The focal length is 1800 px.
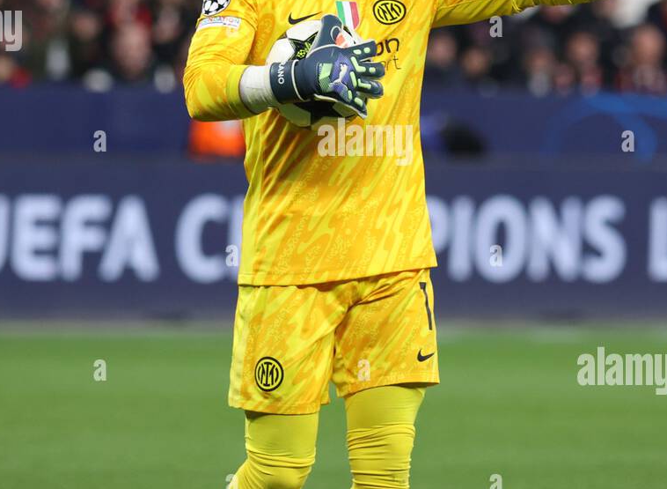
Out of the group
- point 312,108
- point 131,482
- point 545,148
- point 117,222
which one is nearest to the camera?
point 312,108

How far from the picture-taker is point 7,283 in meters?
14.1

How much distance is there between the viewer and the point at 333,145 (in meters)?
5.78

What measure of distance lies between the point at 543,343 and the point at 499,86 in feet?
14.2

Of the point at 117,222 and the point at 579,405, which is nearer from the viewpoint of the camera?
the point at 579,405

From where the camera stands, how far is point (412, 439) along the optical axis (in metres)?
5.72

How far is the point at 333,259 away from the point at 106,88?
35.1ft

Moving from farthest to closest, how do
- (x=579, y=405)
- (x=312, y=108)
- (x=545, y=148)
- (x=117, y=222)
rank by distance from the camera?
(x=545, y=148) > (x=117, y=222) > (x=579, y=405) > (x=312, y=108)

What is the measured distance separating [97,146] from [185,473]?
7647 mm

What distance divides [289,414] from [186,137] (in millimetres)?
10621

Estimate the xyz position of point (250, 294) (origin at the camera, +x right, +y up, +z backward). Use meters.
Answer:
(-0.27, -0.16, -5.80)

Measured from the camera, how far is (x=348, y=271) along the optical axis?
571 centimetres

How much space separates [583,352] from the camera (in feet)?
43.6

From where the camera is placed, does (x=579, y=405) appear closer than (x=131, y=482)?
No

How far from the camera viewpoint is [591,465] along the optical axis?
29.7 ft

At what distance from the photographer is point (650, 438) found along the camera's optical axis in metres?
9.97

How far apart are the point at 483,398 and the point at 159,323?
3.87 meters

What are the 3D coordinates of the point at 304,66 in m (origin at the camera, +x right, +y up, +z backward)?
(-0.09, 0.52, -5.22)

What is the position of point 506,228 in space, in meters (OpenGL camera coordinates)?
(1.40, 0.13, -14.60)

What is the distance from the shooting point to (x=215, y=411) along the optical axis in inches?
425

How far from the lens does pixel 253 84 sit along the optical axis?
5.29 m

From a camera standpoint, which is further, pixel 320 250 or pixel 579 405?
pixel 579 405

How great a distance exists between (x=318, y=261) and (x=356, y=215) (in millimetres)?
197
